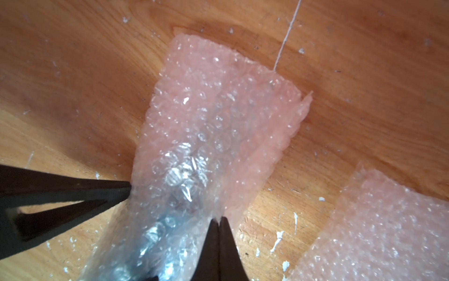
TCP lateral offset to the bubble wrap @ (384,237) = right: 0.13 m
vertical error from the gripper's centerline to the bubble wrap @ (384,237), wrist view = down: 0.04 m
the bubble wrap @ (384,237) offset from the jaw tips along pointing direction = 0.02 m
